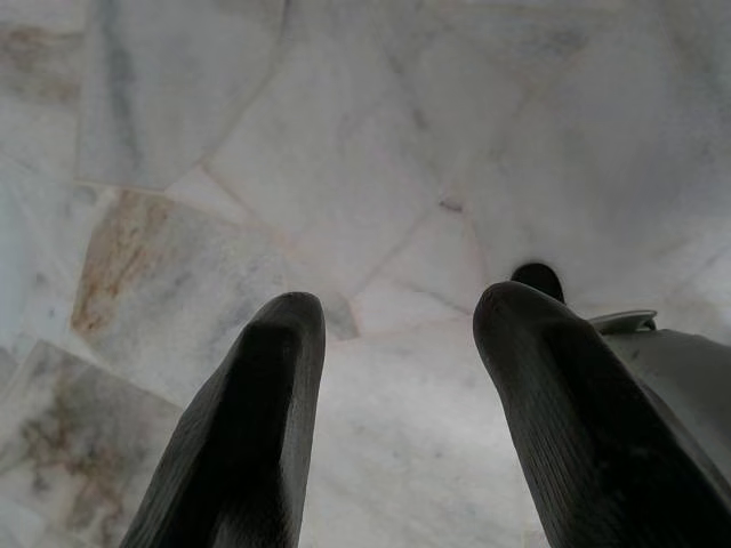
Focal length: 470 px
<question>Checking: how far is the pale marble floor at (378, 147) from my camera right now? Report lengths in inches.</question>
<answer>27.0 inches.</answer>
<question>Estimate depth: pixel (32, 265). Report lengths in inches.</question>
<answer>33.8 inches.</answer>
<question>Which one is closer up, pixel (191, 274) or pixel (505, 21)?</question>
<answer>Pixel (505, 21).</answer>
<question>Find the distance between pixel (9, 114) and the camera. Report lengths in inches.</question>
<answer>34.0 inches.</answer>
